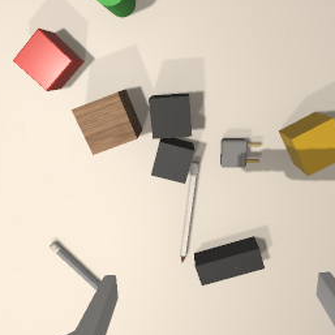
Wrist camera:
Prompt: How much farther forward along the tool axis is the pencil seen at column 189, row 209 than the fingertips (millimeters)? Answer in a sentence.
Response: The pencil seen at column 189, row 209 lies ahead of the gripper tips, along the gripper axis, by 222 mm.

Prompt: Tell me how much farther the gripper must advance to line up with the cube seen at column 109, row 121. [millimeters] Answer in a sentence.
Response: Only counting the approach direction, the cube seen at column 109, row 121 is forward of the fingertip plane by 178 mm.

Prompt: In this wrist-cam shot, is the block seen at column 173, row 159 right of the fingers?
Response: no

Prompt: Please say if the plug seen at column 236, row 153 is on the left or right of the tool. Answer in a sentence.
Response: For alignment with the plug seen at column 236, row 153, the direction of travel is right.

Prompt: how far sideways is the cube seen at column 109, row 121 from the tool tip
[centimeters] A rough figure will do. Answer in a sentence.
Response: In the left-right direction, the cube seen at column 109, row 121 is displaced from the claw by 9 cm to the left.

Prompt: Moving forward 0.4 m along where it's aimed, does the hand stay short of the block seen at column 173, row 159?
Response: no

